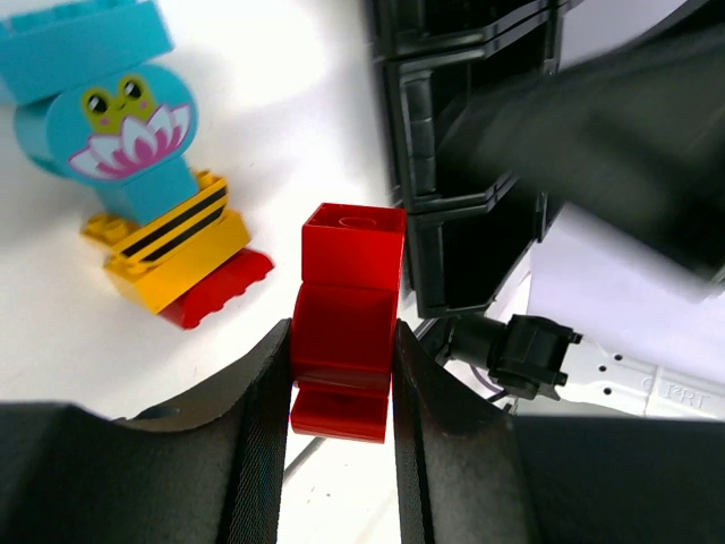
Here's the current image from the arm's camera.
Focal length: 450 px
Which is at less depth: the cyan brick located at column 113, row 113 or the yellow brick located at column 170, row 244? Reply in plain English.
=> The nearer one is the cyan brick.
Looking at this photo, what's the depth of the point at column 196, row 210? No need to be exact. Reply in plain English.
=> Maybe 20 cm.
Give me the depth of the red lego located at column 349, row 272. No need to be exact. Reply in plain English.
=> I'd estimate 14 cm.
Is the point at column 230, row 400 set back farther from the camera than the point at column 556, row 263? Yes or no?
=> No
Depth to the point at column 689, row 367, please. No need to be exact. Reply in plain English.
=> I'd say 72 cm.
how far is the point at column 689, row 367 from the yellow brick located at column 170, row 244 in real life
No need to be exact. Reply in plain English.
=> About 83 cm, straight-line.
Which has the lower depth value, the point at column 267, row 319 or the point at column 681, row 365? Reply in plain English.
=> The point at column 267, row 319 is closer.
